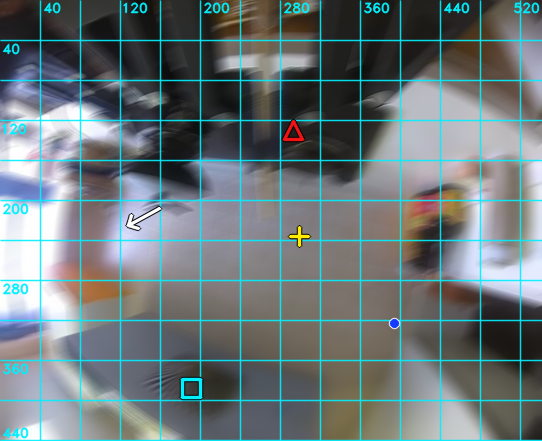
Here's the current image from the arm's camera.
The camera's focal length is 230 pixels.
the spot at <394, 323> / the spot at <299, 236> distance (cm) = 51.1
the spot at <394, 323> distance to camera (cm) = 69.8
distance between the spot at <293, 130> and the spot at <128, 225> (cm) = 115.6
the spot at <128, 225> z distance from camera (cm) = 98.1
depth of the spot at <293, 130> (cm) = 9.1
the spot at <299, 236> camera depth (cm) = 80.7
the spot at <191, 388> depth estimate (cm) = 55.0
